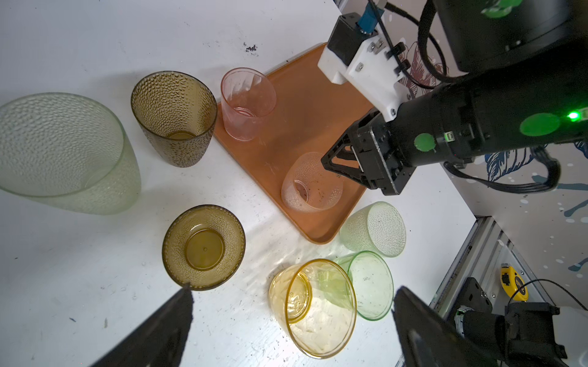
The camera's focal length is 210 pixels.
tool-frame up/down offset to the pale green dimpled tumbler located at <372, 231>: Down: 9.7 centimeters
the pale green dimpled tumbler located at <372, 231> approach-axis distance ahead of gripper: 15.8 centimeters
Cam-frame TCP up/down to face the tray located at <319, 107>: Up
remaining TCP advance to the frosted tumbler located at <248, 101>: 28.5 centimeters
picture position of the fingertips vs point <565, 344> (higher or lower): Higher
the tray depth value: 42.0 centimeters
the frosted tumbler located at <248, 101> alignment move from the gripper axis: Left: 6.7 centimeters / up: 4.4 centimeters
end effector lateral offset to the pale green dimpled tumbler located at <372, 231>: Right: 11.1 centimeters
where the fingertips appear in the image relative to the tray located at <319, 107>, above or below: Below
